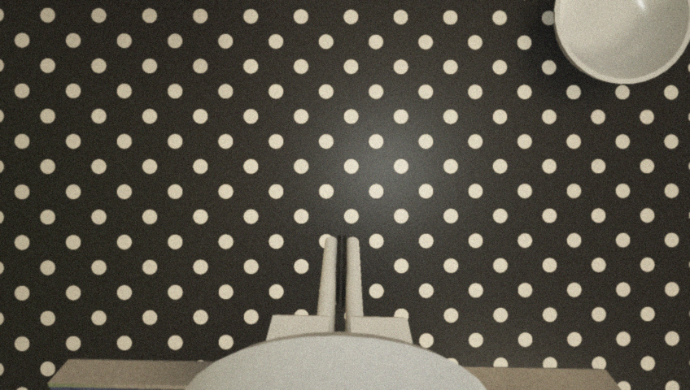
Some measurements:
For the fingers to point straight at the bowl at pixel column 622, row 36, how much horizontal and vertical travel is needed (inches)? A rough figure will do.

Right: 7 inches, up: 3 inches.

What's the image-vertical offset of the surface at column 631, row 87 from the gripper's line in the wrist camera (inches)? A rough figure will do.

Up: 2 inches.

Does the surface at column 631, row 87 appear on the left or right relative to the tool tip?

Right.

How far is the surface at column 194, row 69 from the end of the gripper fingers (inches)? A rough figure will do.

6 inches.

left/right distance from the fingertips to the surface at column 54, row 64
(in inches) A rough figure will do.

Left: 7 inches.

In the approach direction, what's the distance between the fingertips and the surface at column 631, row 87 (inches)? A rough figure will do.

4 inches.

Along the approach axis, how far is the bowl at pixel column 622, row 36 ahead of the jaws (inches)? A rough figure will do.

4 inches.

